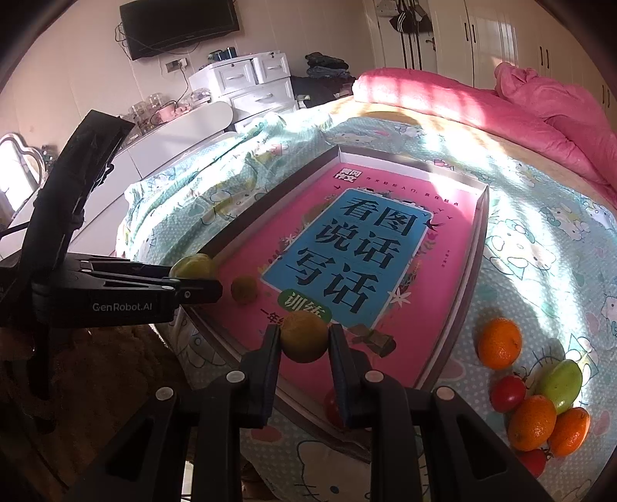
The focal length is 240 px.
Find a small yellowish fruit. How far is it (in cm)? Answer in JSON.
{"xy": [243, 289], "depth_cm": 19.4}
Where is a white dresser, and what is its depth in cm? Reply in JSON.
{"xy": [251, 80], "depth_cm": 105.2}
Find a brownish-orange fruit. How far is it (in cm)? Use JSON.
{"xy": [304, 340], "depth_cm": 10.7}
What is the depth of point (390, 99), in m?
0.595
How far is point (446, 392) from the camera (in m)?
0.062
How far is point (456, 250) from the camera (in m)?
0.195
